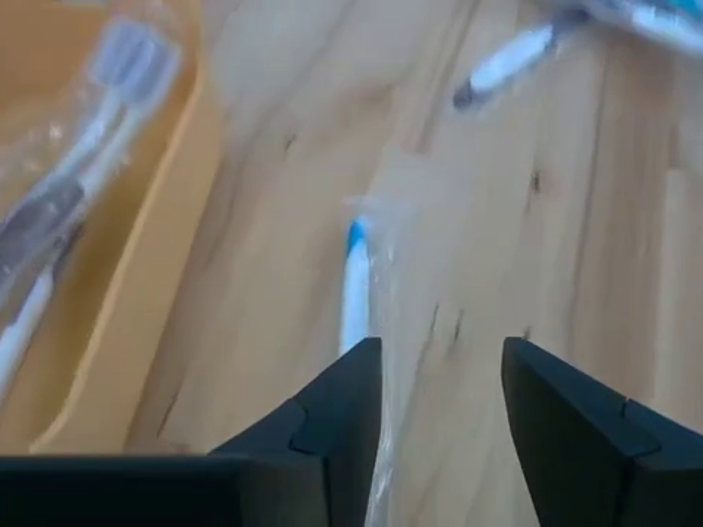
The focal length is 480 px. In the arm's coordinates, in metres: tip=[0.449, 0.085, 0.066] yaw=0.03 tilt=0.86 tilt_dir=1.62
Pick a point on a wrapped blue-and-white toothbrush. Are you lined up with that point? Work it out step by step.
Wrapped blue-and-white toothbrush: pixel (356, 286)
Going straight down, the gripper lands at: (440, 419)
Offset right in the image ≈ -0.033 m
Offset up in the image ≈ 0.052 m
Image right, in the arm's axes = (cos(yaw), sin(yaw)) = (cos(0.03), sin(0.03)) = (1.000, 0.030)
Image up, in the arm's axes = (-sin(yaw), cos(yaw)) = (-0.030, 1.000)
Move = offset right · image right + offset up · image up = -0.033 · (1.000, 0.030) + 0.052 · (-0.030, 1.000) = (-0.035, 0.051) m
New position = tip + move = (0.449, 0.085) + (-0.035, 0.051) = (0.414, 0.136) m
Distance to move = √((-0.035)² + 0.051²) = 0.062 m
Lined up (within 0.02 m)? 0.062 ≥ 0.02, so no
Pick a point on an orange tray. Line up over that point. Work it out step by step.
Orange tray: pixel (155, 220)
Going straight down, the gripper lands at: (440, 419)
Offset right in the image ≈ -0.095 m
Offset up in the image ≈ 0.054 m
Image right, in the arm's axes = (cos(yaw), sin(yaw)) = (cos(0.03), sin(0.03)) = (1.000, 0.030)
Image up, in the arm's axes = (-sin(yaw), cos(yaw)) = (-0.030, 1.000)
Move = offset right · image right + offset up · image up = -0.095 · (1.000, 0.030) + 0.054 · (-0.030, 1.000) = (-0.097, 0.051) m
New position = tip + move = (0.449, 0.085) + (-0.097, 0.051) = (0.352, 0.136) m
Distance to move = √((-0.097)² + 0.051²) = 0.110 m
Lined up before moving (within 0.02 m)? 0.110 ≥ 0.02, so no
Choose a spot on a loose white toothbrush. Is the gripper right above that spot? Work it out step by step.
Loose white toothbrush: pixel (511, 62)
Going straight down, the gripper lands at: (440, 419)
Offset right in the image ≈ 0.043 m
Offset up in the image ≈ 0.180 m
Image right, in the arm's axes = (cos(yaw), sin(yaw)) = (cos(0.03), sin(0.03)) = (1.000, 0.030)
Image up, in the arm's axes = (-sin(yaw), cos(yaw)) = (-0.030, 1.000)
Move = offset right · image right + offset up · image up = 0.043 · (1.000, 0.030) + 0.180 · (-0.030, 1.000) = (0.038, 0.181) m
New position = tip + move = (0.449, 0.085) + (0.038, 0.181) = (0.487, 0.266) m
Distance to move = √(0.038² + 0.181²) = 0.185 m
Lined up (within 0.02 m)? 0.185 ≥ 0.02, so no
